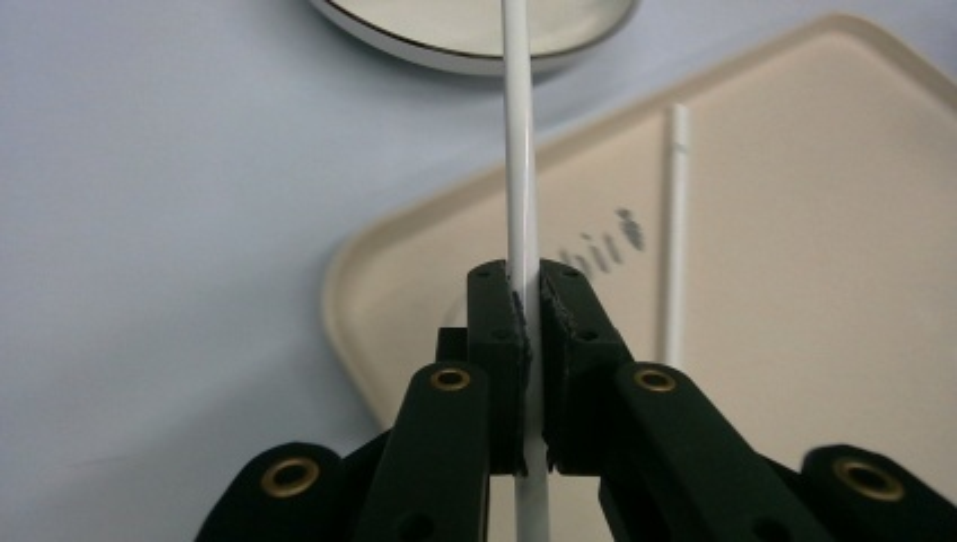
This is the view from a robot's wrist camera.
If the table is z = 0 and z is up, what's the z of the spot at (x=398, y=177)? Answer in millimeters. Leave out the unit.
0
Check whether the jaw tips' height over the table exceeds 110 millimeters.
Nope.
